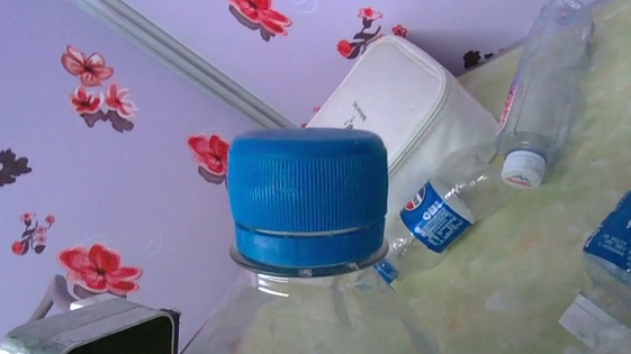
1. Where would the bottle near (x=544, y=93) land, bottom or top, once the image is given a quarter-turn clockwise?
Bottom.
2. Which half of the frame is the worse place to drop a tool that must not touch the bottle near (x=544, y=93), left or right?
Right.
